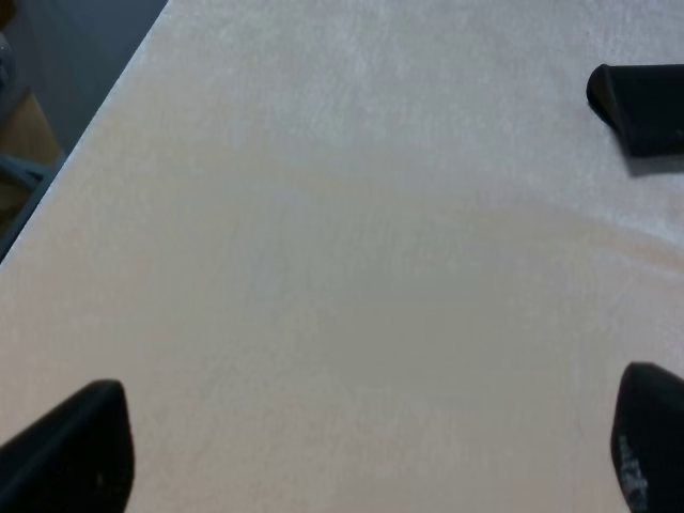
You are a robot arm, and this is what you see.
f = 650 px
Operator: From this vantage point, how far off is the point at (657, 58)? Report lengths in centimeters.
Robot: Depth: 51.7 cm.
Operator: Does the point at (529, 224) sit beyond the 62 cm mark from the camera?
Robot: no
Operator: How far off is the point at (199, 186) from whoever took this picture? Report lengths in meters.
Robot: Estimated at 0.416 m.
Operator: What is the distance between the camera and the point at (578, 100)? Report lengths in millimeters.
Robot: 483 mm, roughly.
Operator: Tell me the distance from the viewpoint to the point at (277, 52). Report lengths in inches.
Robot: It's about 19.6 in away.
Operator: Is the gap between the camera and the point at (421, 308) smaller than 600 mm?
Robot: yes
